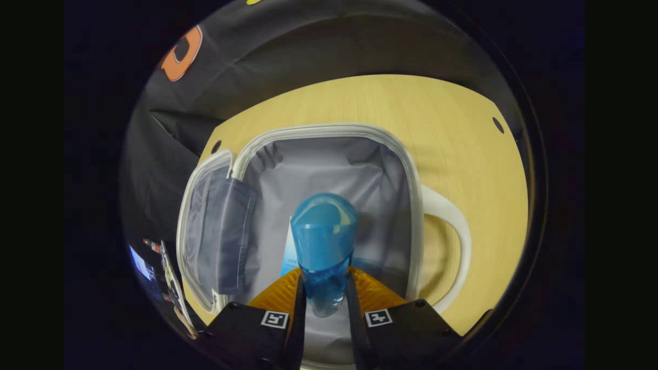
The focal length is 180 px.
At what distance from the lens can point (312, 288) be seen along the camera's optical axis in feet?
0.348

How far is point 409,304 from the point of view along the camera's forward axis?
6.6 cm

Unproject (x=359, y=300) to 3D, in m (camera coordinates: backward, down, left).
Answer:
(-0.081, 0.075, -0.019)

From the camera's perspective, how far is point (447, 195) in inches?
8.70

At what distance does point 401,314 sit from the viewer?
2.31 inches

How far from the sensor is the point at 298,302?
0.257 feet

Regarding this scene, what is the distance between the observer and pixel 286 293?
0.288ft

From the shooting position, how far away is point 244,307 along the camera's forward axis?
62mm

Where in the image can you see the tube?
(291, 253)

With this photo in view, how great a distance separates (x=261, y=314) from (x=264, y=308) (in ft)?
0.036

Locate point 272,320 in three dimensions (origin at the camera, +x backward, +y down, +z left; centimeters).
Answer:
(-5.6, 7.1, 2.6)

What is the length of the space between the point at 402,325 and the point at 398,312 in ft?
0.036

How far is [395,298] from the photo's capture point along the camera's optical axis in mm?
80

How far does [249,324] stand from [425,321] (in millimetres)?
83
